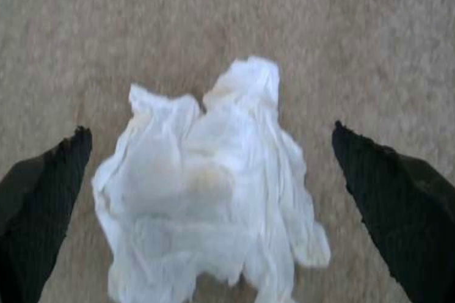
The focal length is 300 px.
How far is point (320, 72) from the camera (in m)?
0.180
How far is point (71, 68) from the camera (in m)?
0.169
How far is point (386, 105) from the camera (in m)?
0.178
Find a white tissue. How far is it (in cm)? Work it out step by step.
Location: (207, 189)
Edges: (104, 233), (305, 185)
Apparent span = √((305 - 104)² + (233 - 185)²) = 207 px
Real span ≈ 10.2 cm
Depth = focal length · real span / apparent span = 300 · 10.2 / 207 = 14.8 cm
